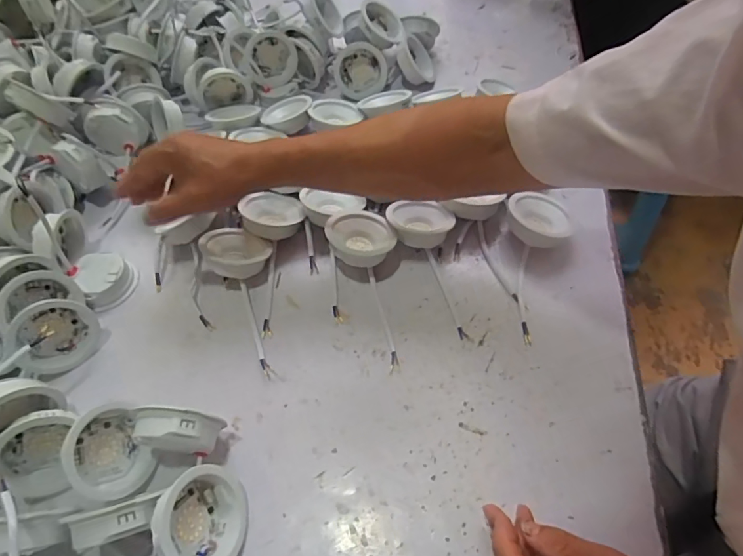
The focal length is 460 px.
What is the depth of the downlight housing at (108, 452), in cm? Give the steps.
Edge pixels: (88, 412), (127, 496)
Actual span ≈ 7.3 cm
Apparent span = √((127 − 88)² + (496 − 412)²) = 93 px
Depth = focal length × actual span / apparent span = 460 × 7.3 / 93 = 36.1 cm
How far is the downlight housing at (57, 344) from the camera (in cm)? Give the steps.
Edge pixels: (3, 338), (100, 337)
Actual span ≈ 9.1 cm
Apparent span = √((100 − 3)² + (338 − 337)²) = 97 px
Depth = focal length × actual span / apparent span = 460 × 9.1 / 97 = 43.2 cm
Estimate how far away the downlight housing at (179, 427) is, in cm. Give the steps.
Edge pixels: (131, 411), (226, 426)
Actual span ≈ 7.6 cm
Apparent span = √((226 − 131)² + (426 − 411)²) = 96 px
Depth = focal length × actual span / apparent span = 460 × 7.6 / 96 = 36.4 cm
